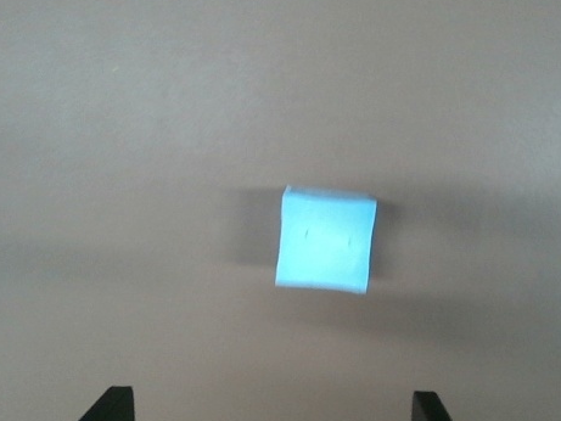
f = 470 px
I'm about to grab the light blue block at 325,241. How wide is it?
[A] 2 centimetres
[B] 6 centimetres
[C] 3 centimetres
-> B
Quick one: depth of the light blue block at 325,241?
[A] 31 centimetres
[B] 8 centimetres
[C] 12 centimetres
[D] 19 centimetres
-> A
